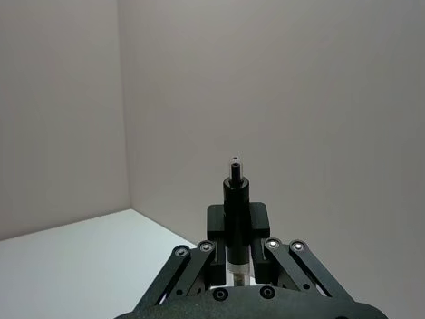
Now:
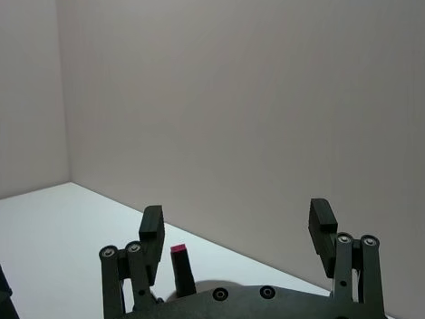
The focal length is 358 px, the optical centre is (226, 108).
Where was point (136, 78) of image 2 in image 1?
[192, 103]
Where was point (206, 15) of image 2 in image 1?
[263, 36]
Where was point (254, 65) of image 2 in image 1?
[318, 89]
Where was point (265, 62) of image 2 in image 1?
[330, 85]
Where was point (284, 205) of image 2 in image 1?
[356, 251]
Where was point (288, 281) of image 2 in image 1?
out of view
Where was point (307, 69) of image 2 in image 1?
[382, 93]
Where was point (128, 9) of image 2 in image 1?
[184, 33]
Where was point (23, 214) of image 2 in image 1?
[82, 240]
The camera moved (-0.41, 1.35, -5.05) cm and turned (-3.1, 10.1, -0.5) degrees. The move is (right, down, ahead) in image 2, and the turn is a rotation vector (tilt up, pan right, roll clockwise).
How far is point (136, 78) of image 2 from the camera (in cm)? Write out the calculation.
Match in image 1: (192, 103)
Lens distortion: small
Corrected for the turn = (192, 103) rotated by (3.1, -10.1, 0.5) degrees = (127, 82)
Parallax in x = 127 - 136 = -9 px, too small to triangulate
Estimated depth ≈ 71.6 cm
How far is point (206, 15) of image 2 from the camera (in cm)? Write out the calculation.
Match in image 1: (263, 36)
Lens distortion: small
Corrected for the turn = (263, 36) rotated by (3.1, -10.1, 0.5) degrees = (200, 16)
Parallax in x = 200 - 206 = -6 px, too small to triangulate
Estimated depth ≈ 57.0 cm
